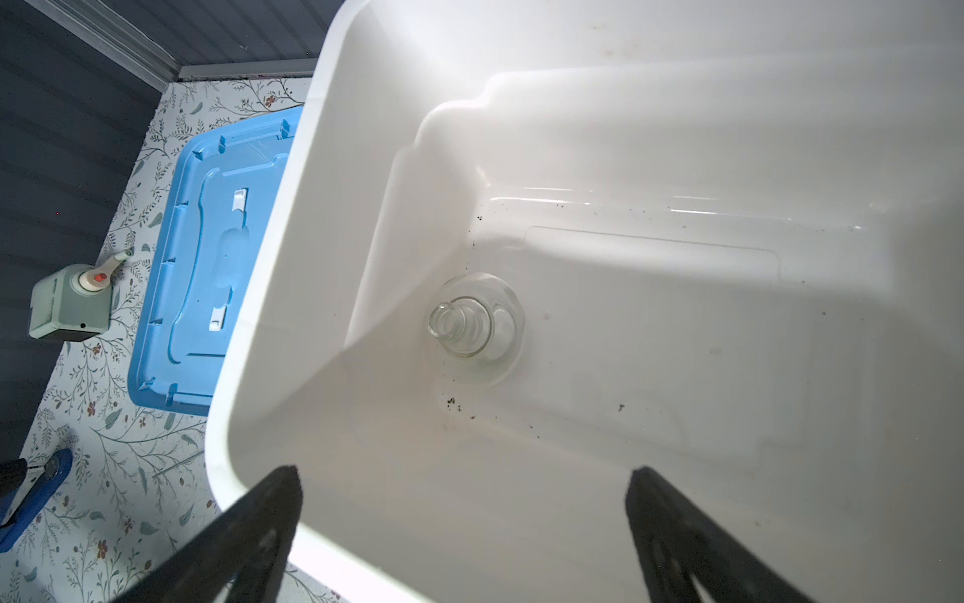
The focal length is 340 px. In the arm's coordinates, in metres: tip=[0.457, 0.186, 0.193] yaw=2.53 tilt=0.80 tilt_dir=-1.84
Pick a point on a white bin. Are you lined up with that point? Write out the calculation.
White bin: at (694, 166)
Spot straight below the gripper: (537, 429)
Offset right in the image ≈ 0.118 m
Offset up in the image ≈ 0.160 m
Image right, in the arm's axes = (cos(yaw), sin(yaw)) = (cos(2.53), sin(2.53)) = (-0.819, 0.574)
Image up, in the arm's axes = (-sin(yaw), cos(yaw)) = (-0.574, -0.819)
Move = offset right · image right + offset up · image up = 0.118 · (-0.819, 0.574) + 0.160 · (-0.574, -0.819) = (-0.188, -0.063) m
Target = tip + move = (0.457, 0.186) + (-0.188, -0.063) = (0.269, 0.123) m
Distance to move = √((-0.188)² + (-0.063)²) = 0.198 m
Lined up (within 0.02 m)? 0.198 ≥ 0.02, so no
